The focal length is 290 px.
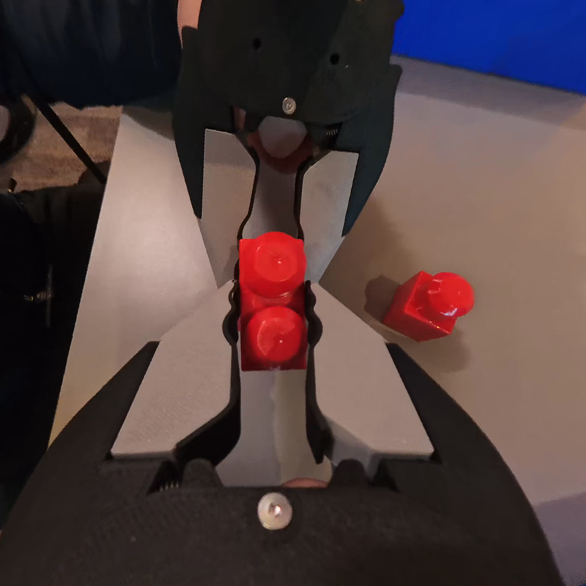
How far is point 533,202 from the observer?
0.261 m

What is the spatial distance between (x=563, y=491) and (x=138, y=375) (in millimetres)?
269

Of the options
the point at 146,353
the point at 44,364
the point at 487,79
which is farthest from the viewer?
the point at 44,364

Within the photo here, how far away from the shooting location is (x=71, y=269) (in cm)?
36.7

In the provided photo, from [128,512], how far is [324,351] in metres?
0.062

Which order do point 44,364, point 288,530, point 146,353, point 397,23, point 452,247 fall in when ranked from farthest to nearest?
1. point 44,364
2. point 397,23
3. point 452,247
4. point 146,353
5. point 288,530

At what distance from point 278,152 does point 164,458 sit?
158 millimetres

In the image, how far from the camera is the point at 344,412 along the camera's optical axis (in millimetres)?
70

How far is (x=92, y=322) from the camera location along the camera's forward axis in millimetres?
204

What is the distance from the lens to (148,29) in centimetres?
21.4

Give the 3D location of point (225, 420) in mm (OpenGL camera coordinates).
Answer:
(-16, -31, -67)

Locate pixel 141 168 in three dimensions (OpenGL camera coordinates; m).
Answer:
(-0.130, 0.105, -0.246)

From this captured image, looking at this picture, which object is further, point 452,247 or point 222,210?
point 452,247

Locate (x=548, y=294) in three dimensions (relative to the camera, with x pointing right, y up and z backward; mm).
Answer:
(194, -3, -236)

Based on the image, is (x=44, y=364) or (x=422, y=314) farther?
(x=44, y=364)

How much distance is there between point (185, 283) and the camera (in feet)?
0.716

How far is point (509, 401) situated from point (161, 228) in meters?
0.288

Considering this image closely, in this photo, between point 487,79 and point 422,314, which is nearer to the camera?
point 422,314

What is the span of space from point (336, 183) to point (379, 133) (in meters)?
0.027

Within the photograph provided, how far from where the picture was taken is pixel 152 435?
61 mm

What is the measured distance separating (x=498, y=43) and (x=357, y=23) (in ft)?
0.791

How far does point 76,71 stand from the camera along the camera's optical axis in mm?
238

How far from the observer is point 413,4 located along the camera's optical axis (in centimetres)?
25.8
